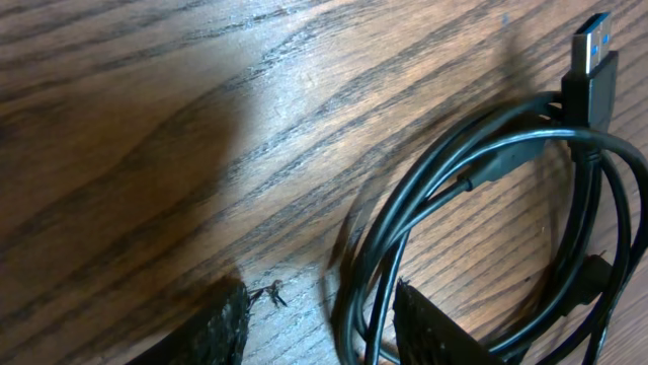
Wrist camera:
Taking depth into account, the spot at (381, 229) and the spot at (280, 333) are 46 mm apart.
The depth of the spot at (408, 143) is 106 mm.
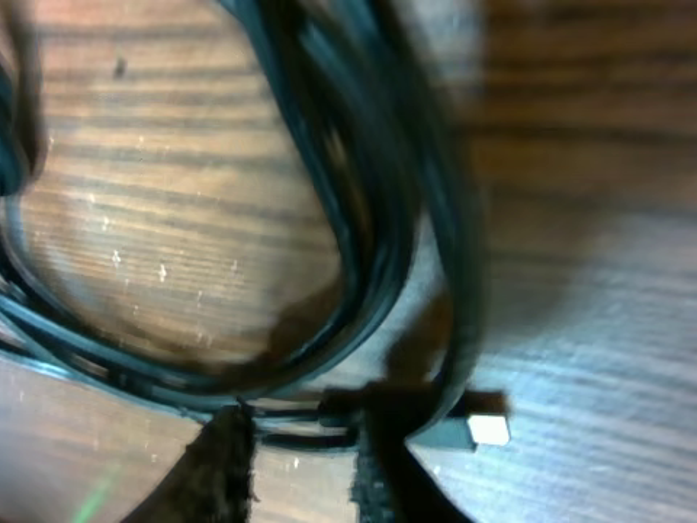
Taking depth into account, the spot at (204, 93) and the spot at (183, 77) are 4 mm apart.
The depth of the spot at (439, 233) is 75 mm.
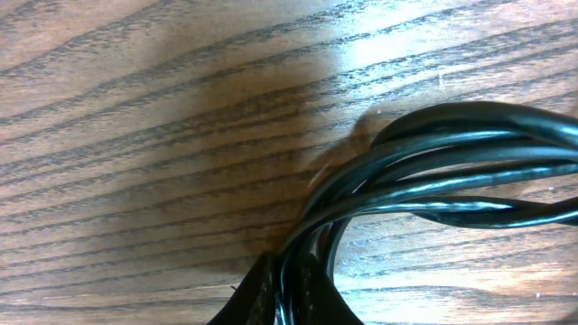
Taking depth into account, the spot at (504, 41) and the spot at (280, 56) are 62 mm apart.
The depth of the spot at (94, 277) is 98 mm.
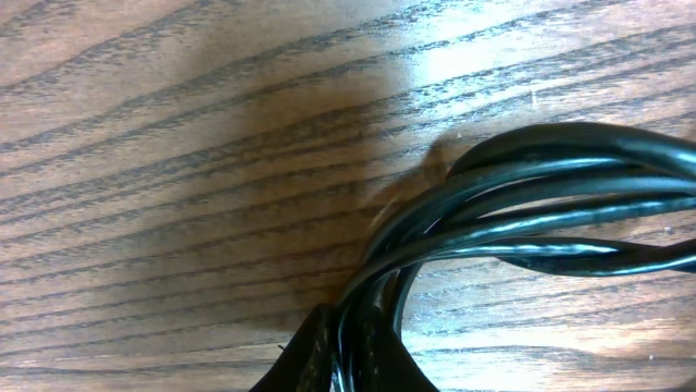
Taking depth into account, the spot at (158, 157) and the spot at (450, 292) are 83 mm apart.
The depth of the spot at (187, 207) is 89 mm.
